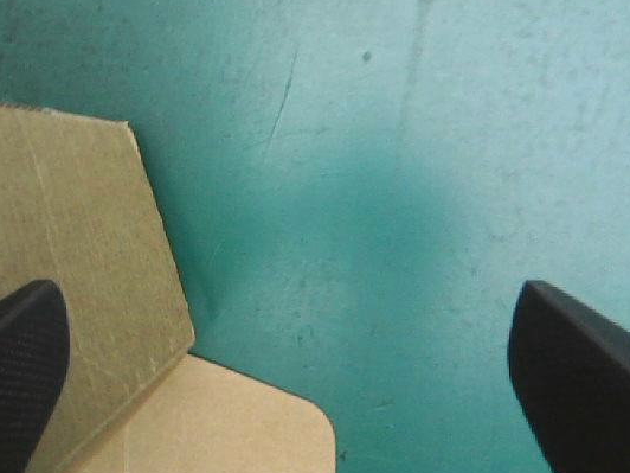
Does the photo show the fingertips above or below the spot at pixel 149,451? above
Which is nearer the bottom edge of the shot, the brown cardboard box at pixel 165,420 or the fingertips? the brown cardboard box at pixel 165,420
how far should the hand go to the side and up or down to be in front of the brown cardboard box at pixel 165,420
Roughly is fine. 2 inches to the left, 5 inches down
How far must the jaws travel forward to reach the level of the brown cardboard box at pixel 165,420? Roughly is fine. 5 inches
